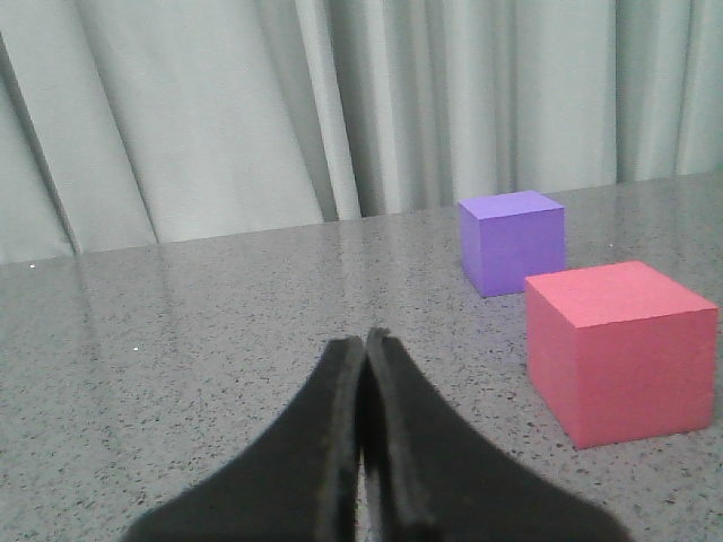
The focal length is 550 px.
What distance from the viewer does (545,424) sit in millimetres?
259

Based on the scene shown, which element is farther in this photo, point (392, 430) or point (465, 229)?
point (465, 229)

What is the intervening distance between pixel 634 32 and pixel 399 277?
414 mm

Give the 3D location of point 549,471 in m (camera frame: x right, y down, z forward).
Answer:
(0.077, 0.093, 0.231)

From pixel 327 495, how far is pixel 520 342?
292mm

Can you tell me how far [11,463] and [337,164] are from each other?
1.447 feet

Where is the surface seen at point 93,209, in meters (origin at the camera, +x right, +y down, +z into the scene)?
(-0.306, -0.041, 0.634)

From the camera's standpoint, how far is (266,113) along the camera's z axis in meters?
0.621

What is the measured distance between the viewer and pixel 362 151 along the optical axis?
0.664 metres

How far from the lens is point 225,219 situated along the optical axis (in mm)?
653

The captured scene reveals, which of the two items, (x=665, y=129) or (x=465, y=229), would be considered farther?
(x=665, y=129)

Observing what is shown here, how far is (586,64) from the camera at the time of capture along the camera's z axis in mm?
613

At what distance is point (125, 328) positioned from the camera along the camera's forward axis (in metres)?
0.430

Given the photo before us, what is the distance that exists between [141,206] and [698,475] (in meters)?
0.589

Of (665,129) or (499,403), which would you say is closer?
(499,403)

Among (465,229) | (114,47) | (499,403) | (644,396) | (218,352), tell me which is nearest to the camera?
(644,396)

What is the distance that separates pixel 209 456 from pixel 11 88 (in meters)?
0.528

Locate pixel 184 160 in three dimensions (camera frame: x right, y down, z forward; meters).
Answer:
(-0.203, -0.097, 0.635)

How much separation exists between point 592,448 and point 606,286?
0.072 meters

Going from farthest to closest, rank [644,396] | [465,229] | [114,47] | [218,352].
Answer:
1. [114,47]
2. [465,229]
3. [218,352]
4. [644,396]

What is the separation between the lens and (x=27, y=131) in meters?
0.620

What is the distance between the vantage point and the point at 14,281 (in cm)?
58.1

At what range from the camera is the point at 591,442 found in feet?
0.791
